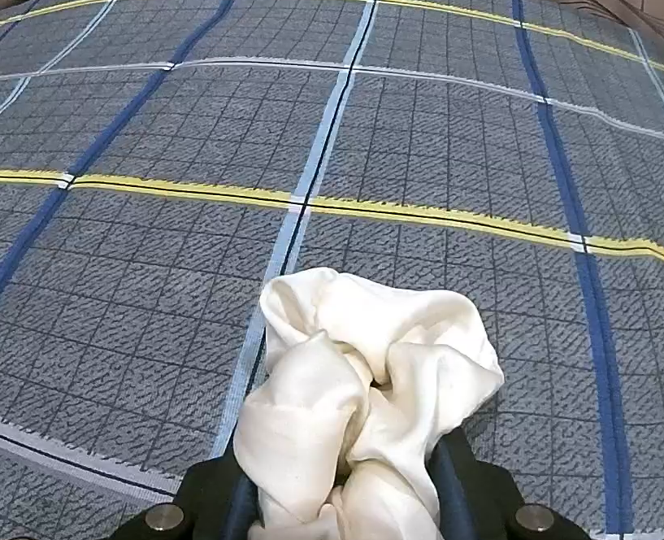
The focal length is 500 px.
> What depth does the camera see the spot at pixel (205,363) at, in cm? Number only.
13.6
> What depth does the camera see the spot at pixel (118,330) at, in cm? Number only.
14.2
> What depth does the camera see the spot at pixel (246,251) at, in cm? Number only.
16.5
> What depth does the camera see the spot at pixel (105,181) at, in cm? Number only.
19.1
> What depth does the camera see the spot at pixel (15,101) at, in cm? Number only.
25.0
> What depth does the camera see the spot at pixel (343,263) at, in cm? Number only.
16.0
